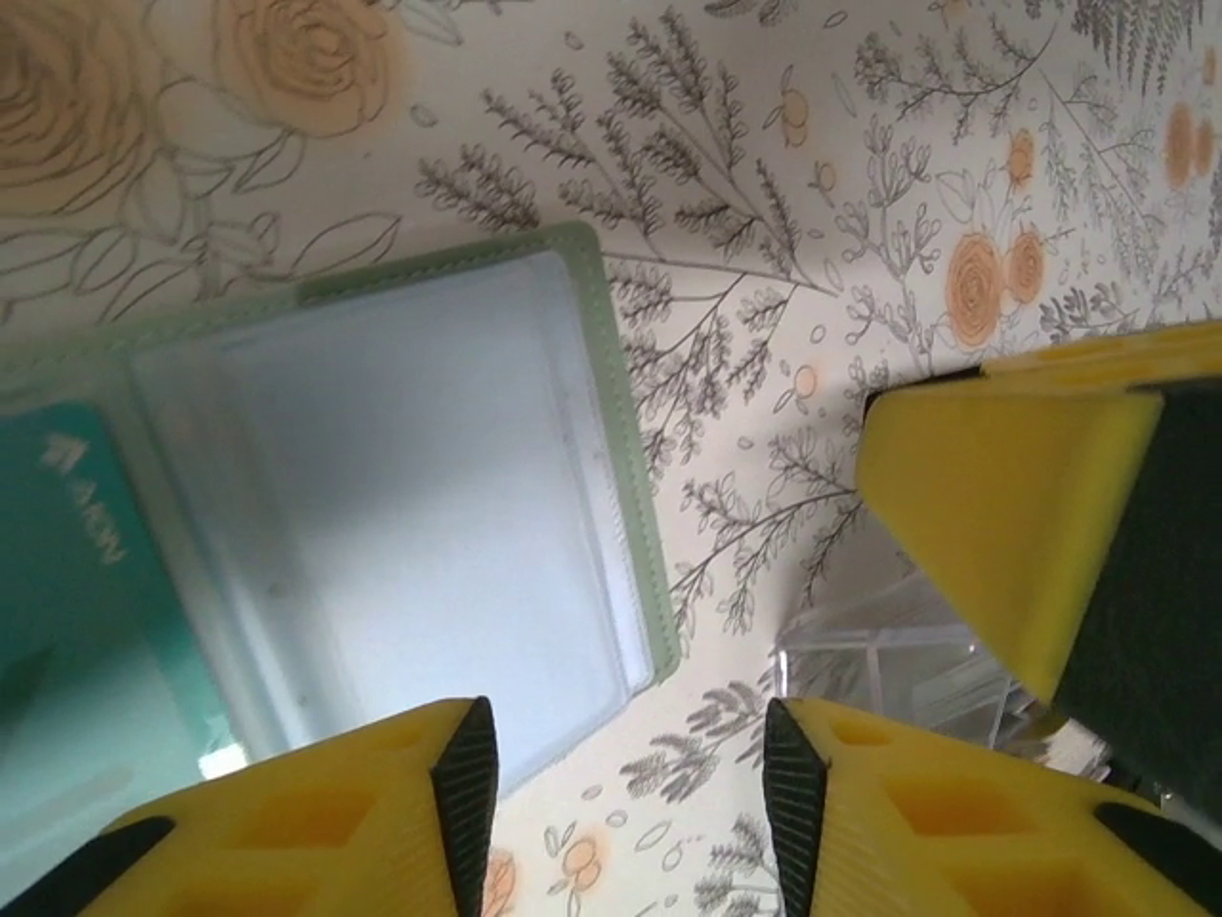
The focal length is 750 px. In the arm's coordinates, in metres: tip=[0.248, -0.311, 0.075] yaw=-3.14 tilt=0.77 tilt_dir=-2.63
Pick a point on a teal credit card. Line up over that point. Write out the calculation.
Teal credit card: at (111, 711)
Where the gripper would land: (438, 627)
Error right in the image ~ -0.050 m
Error up in the image ~ 0.000 m
Image right, in the arm's axes = (cos(yaw), sin(yaw)) = (cos(-3.14), sin(-3.14)) = (-1.000, -0.002)
Image up, in the arm's axes = (-sin(yaw), cos(yaw)) = (0.002, -1.000)
Move = error right * image right + error up * image up = -0.050 * (-1.000, -0.002) + 0.000 * (0.002, -1.000) = (0.050, 0.000) m
Goal = tip + move = (0.248, -0.311) + (0.050, 0.000) = (0.298, -0.311) m
Length of the move = sqrt(0.050**2 + 0.000**2) = 0.050 m
Lined up to begin with (within 0.02 m)? 0.050 >= 0.02, so no
